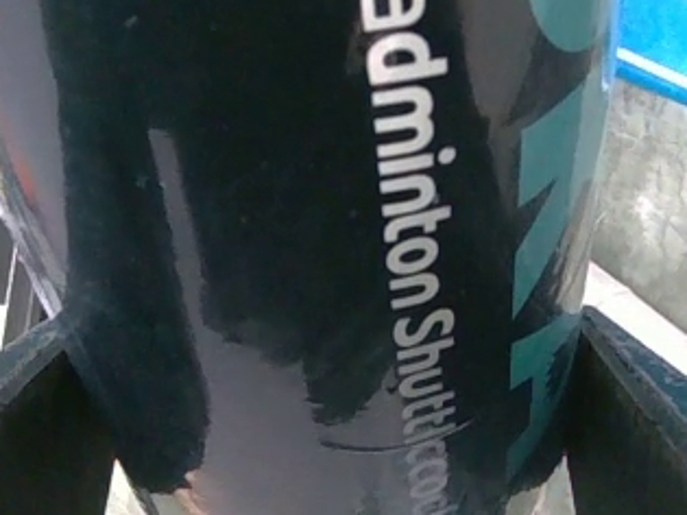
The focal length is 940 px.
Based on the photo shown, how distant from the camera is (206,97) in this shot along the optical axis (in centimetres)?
7.3

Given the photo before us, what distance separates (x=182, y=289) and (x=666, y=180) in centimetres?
22.4

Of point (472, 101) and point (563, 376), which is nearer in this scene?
point (472, 101)

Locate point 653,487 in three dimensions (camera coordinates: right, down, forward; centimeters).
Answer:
(3.3, 2.5, 10.1)

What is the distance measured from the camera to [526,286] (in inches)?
3.84

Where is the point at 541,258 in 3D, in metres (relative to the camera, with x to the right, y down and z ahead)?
(0.021, 0.000, 0.097)

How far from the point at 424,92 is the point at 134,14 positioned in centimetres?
2.3

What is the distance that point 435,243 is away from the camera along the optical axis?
86mm

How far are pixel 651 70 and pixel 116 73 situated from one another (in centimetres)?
22.9

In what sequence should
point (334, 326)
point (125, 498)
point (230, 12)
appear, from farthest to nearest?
point (125, 498) > point (334, 326) > point (230, 12)

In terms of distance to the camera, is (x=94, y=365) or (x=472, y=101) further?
(x=94, y=365)

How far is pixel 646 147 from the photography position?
282 mm

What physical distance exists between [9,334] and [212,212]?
0.924 feet

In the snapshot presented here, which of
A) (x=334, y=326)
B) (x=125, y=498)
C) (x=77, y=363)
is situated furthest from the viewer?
(x=125, y=498)

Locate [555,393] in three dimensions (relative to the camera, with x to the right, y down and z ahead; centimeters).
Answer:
(2.7, 1.7, 11.9)

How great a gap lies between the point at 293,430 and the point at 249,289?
2.1cm

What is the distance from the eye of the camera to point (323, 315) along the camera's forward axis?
9.0cm

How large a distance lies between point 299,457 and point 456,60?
0.050 m

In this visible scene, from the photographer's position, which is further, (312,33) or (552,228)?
(552,228)

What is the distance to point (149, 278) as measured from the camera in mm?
89

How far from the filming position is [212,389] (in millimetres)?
98

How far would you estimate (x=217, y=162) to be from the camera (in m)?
0.077

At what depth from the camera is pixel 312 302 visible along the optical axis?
8.8 centimetres
